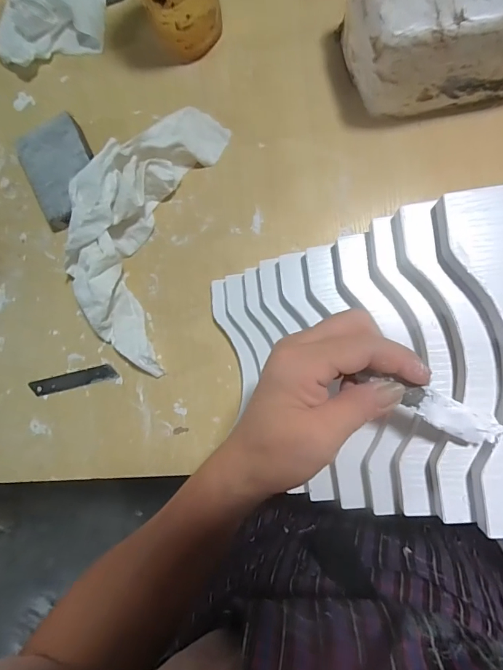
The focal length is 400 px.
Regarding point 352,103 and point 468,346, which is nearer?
point 468,346

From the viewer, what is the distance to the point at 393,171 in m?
0.38

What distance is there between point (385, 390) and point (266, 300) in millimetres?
146

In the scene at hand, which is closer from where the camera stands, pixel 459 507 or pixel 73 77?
pixel 459 507

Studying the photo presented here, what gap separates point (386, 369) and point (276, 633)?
146 mm

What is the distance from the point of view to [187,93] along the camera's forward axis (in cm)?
42.0

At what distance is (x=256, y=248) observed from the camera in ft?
1.31

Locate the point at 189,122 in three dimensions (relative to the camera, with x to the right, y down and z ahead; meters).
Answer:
(-0.060, -0.208, 0.391)

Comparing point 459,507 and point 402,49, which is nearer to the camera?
point 459,507

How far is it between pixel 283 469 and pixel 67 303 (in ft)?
1.05

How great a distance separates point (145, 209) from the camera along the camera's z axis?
1.347 ft

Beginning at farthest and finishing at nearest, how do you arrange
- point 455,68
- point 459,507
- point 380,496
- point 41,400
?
1. point 41,400
2. point 455,68
3. point 380,496
4. point 459,507

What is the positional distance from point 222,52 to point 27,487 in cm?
145.9

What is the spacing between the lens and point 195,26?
0.38m

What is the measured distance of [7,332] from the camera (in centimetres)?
43.7

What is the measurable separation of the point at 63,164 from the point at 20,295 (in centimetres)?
14.7

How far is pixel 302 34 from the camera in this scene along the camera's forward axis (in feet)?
1.33

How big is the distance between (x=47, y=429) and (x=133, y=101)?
1.194 feet

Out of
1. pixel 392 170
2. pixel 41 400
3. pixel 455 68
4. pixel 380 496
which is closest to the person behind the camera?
pixel 380 496

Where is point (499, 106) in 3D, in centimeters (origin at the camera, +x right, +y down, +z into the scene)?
(23.2, -21.4, 37.4)

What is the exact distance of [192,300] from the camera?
0.41 meters

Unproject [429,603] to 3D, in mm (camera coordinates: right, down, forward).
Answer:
(126, 190, 282)

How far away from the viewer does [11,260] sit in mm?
440
